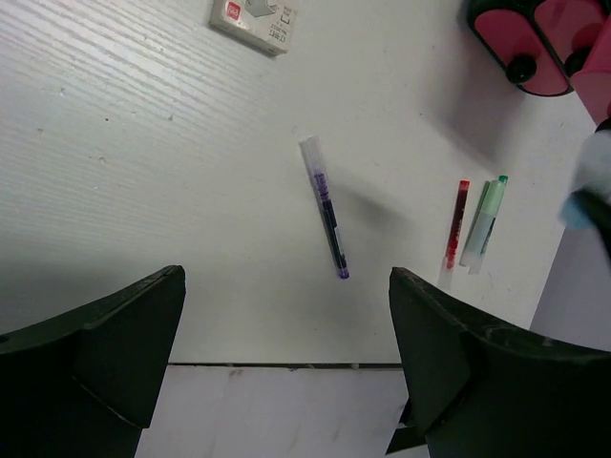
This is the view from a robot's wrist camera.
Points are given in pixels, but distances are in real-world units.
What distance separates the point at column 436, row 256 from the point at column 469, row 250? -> 7 cm
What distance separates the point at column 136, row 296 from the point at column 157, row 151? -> 16 cm
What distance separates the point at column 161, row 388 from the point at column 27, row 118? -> 20 cm
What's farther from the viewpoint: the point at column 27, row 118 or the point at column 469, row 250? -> the point at column 469, row 250
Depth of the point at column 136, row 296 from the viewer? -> 11 cm
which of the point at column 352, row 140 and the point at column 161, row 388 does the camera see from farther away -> the point at column 352, row 140
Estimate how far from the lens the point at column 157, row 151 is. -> 24 cm
